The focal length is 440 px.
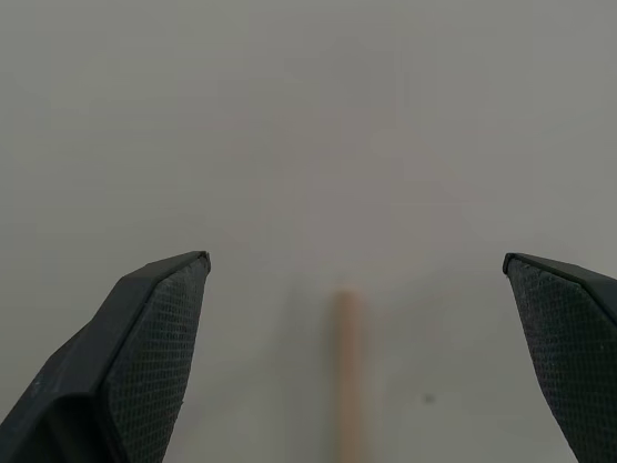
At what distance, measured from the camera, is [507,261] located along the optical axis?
4.08 inches

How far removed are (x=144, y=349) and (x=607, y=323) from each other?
0.071m

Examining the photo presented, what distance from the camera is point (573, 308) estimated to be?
2.94 inches

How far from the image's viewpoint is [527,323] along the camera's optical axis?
0.093 metres

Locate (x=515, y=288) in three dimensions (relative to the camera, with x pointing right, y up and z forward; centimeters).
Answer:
(4.8, -1.3, 10.0)

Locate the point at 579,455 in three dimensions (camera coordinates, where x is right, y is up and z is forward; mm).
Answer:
(46, -38, 73)

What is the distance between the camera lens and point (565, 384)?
76 millimetres

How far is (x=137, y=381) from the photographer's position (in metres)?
0.065

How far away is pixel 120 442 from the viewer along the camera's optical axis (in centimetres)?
6.1

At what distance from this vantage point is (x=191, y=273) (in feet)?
0.304

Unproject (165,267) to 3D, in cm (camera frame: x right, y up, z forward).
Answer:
(-2.7, -0.7, 8.6)

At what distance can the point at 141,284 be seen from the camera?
2.94 inches

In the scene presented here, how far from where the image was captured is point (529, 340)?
92 mm
